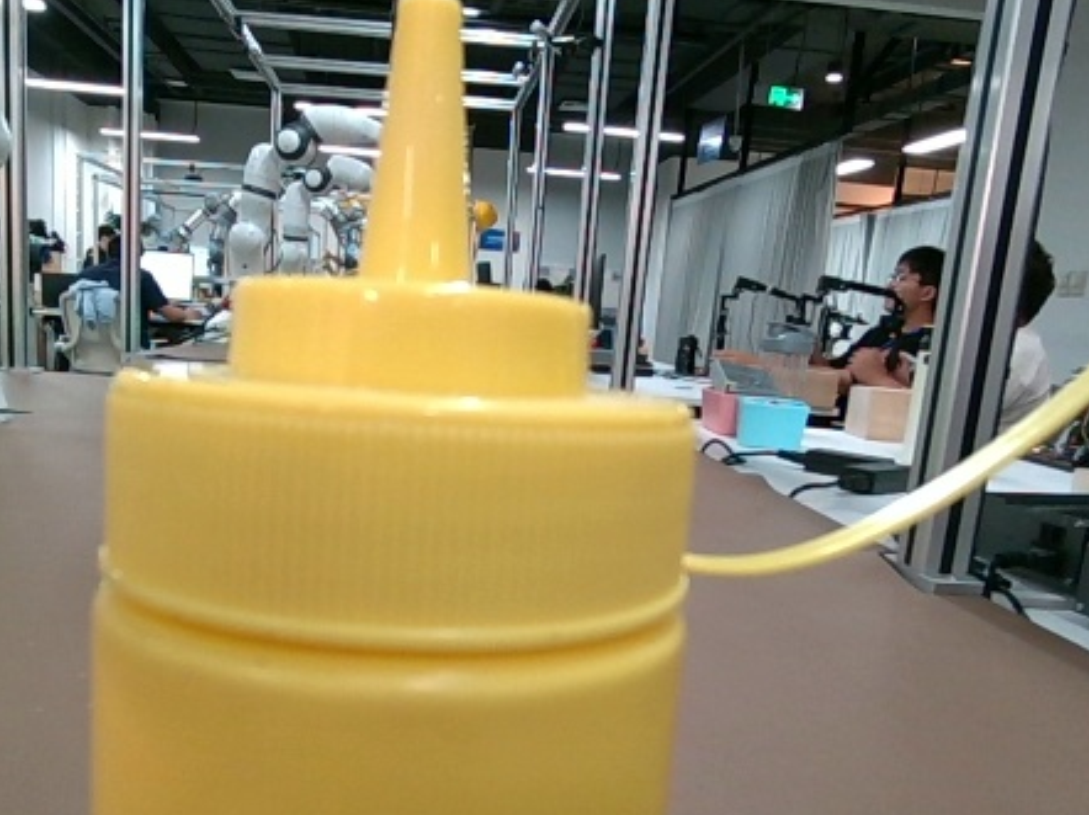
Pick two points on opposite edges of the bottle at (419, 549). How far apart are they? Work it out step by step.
Physical span ≈ 5.2 cm
Edges: (104, 531), (682, 565)
Apparent span = sqrt((682 - 104)^2 + (565 - 531)^2) = 579 px
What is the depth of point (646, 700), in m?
0.084
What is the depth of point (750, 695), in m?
0.459
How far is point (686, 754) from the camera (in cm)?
38.9
